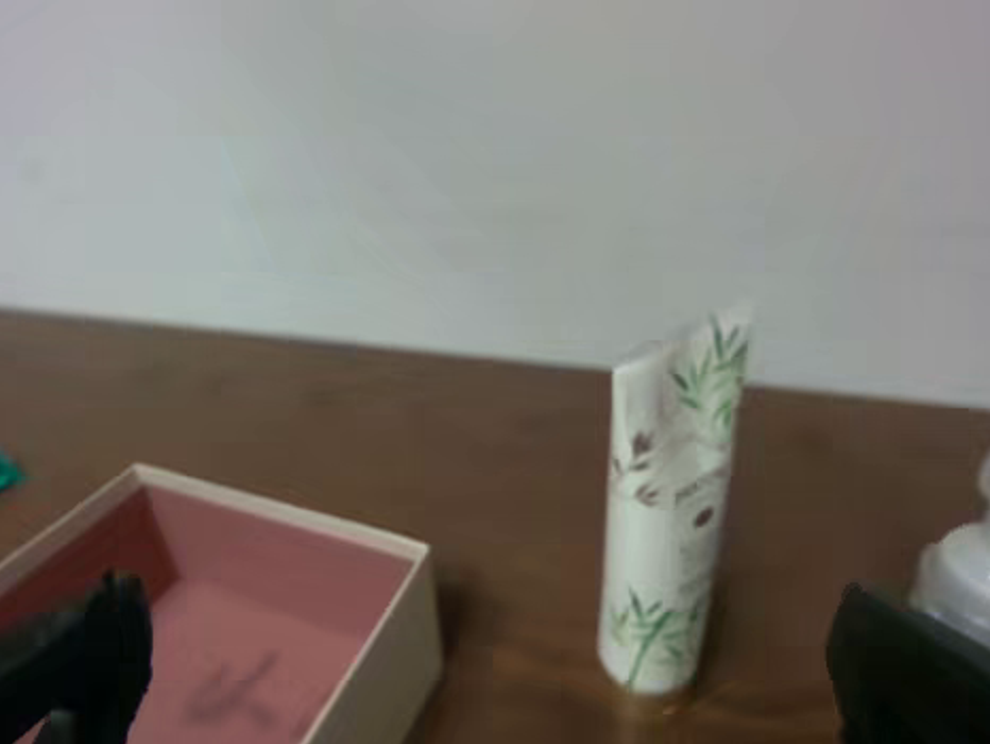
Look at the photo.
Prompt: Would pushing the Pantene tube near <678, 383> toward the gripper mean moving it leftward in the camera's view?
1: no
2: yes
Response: 2

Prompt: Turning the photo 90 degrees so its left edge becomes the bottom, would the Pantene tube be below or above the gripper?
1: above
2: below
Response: 1

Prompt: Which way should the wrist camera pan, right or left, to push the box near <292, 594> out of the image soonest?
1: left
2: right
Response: 2

